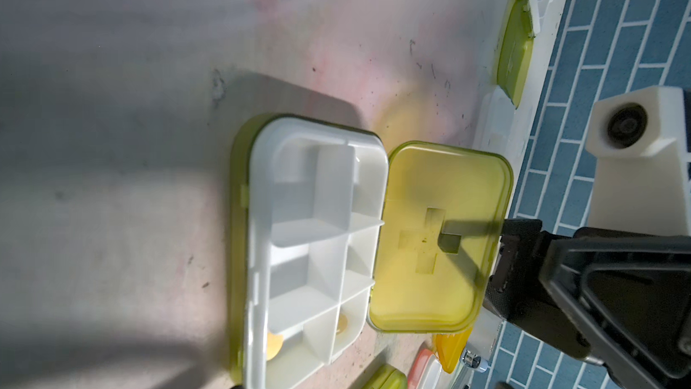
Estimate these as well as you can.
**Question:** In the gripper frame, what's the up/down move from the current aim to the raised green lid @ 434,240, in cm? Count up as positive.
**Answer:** +1.6

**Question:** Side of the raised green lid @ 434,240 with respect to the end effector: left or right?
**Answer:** right

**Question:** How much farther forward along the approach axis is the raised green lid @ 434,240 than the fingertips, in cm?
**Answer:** 6.6

